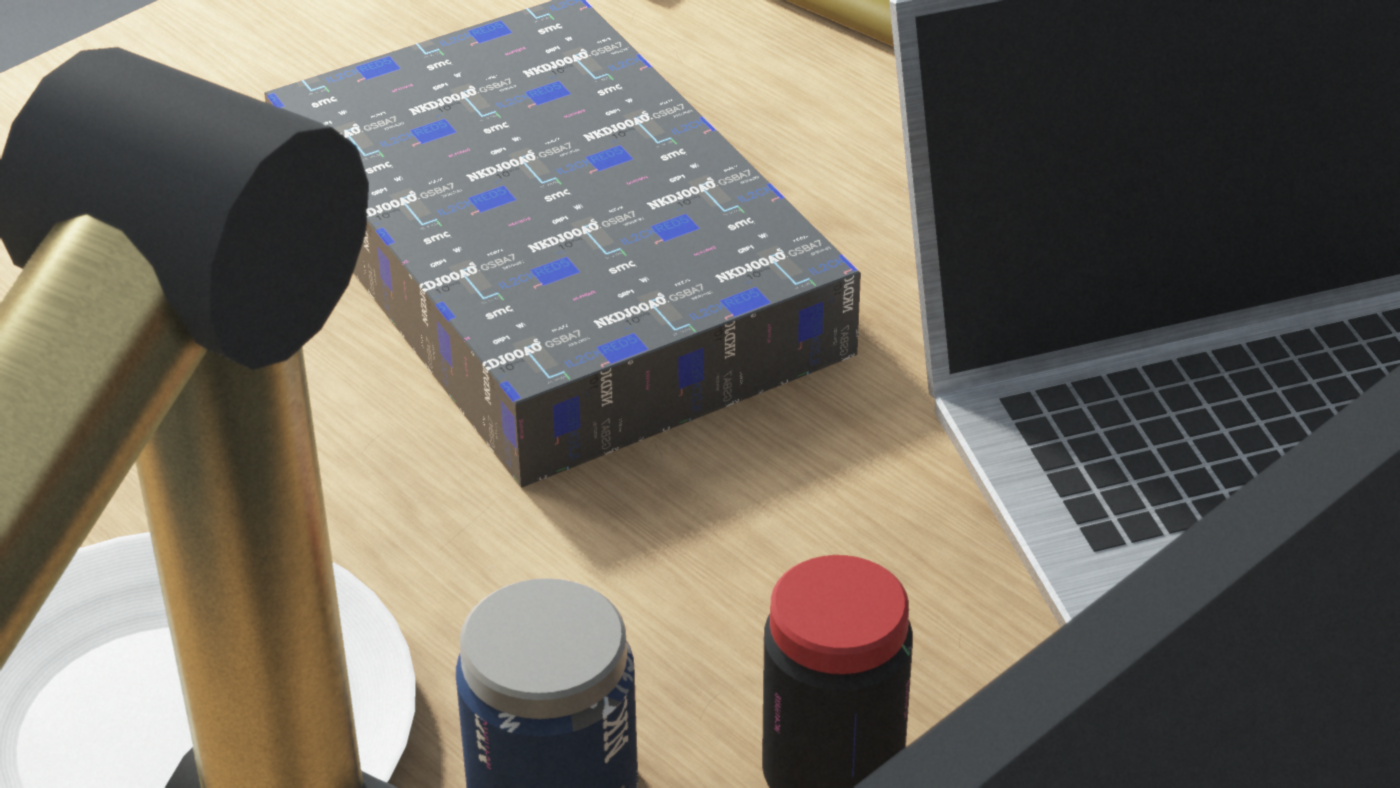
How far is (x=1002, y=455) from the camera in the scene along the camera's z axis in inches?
49.92

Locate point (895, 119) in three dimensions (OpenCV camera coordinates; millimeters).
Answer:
(110, -154, 1495)

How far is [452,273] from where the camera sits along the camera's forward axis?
4.284ft

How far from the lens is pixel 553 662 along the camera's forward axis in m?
1.054

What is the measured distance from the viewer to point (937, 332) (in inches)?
50.82

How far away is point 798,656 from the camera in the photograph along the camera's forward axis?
105.6 cm

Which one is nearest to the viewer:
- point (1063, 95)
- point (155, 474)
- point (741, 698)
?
point (155, 474)

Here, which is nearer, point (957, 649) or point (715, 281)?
point (957, 649)

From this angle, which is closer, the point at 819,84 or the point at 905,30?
the point at 905,30

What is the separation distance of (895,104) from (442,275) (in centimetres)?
32.8

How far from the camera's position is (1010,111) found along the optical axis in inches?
49.85

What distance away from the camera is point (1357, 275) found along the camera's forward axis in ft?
4.423

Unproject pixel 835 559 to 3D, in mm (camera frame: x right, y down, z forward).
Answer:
(55, 67, 1084)

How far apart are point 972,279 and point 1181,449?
0.423ft

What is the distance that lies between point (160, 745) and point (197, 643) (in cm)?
30.2

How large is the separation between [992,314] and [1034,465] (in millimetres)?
82

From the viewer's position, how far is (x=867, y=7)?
5.049 feet
